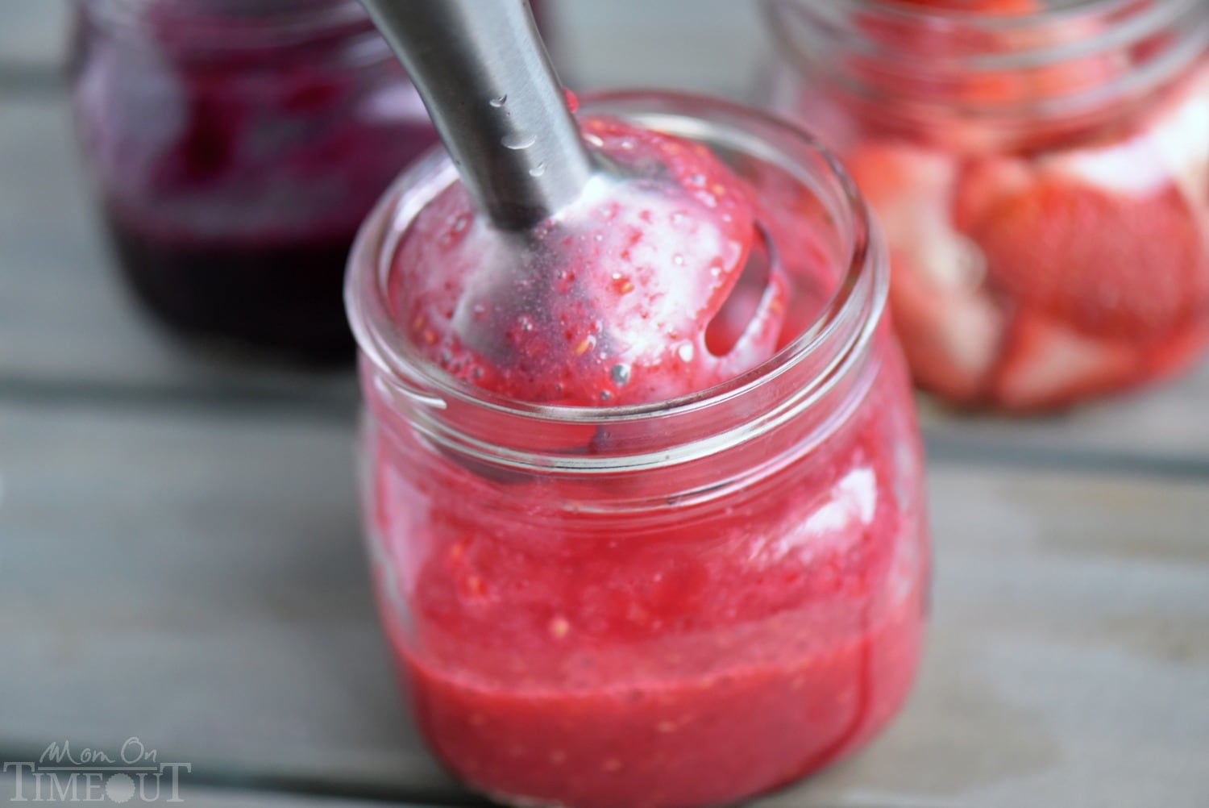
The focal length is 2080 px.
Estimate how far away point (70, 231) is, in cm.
44.7
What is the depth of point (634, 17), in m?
0.484
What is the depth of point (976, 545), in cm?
37.4
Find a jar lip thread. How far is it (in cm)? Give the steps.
Location: (462, 392)
Endpoints: (350, 316), (882, 268)
Size in pixels = √((882 - 350)² + (316 - 268)²) = 534 px
Real size ≈ 7.9 cm
Distance = focal length · real size / size in pixels = 2080 · 7.9 / 534 = 30.8 cm
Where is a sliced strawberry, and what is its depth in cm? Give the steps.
Location: (931, 270)
Endpoints: (892, 144), (970, 401)
Size in pixels = √((970 - 892)² + (401 - 144)²) = 269 px
Real size ≈ 4.8 cm
Distance = focal length · real size / size in pixels = 2080 · 4.8 / 269 = 37.1 cm
